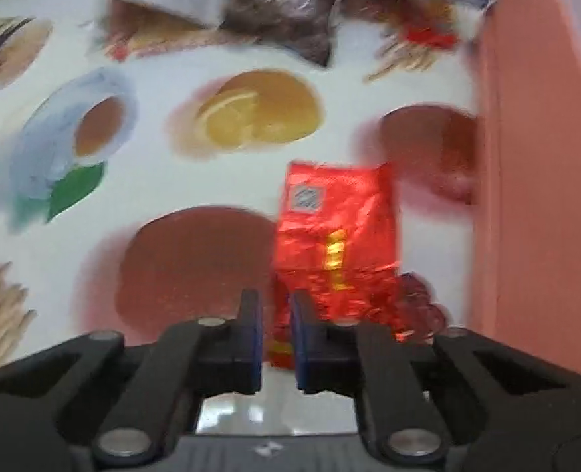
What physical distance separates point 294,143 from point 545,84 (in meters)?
0.140

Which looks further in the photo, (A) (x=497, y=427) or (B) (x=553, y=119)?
(B) (x=553, y=119)

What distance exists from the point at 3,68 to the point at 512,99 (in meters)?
0.325

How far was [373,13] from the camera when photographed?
35.5 cm

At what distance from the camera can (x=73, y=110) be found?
0.270 meters

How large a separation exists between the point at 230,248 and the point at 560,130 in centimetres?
15.1

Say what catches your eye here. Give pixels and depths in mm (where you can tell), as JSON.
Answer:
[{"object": "red foil packet", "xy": [334, 237]}, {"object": "pink box", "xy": [550, 144], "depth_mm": 164}]

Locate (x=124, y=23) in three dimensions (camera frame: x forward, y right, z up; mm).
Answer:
(322, -122, 154)

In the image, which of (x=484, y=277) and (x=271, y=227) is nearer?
(x=484, y=277)

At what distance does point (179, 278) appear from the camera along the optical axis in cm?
21.6

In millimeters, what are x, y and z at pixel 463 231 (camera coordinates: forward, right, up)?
(248, 91, 1)

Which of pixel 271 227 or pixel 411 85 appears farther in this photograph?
pixel 411 85

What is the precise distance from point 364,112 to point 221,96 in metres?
0.088

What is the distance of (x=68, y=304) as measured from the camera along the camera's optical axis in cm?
20.1

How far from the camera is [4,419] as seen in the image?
58 mm

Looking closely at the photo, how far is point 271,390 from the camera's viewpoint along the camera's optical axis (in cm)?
19.1

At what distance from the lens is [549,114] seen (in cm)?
17.1

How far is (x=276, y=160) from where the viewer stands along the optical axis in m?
0.264
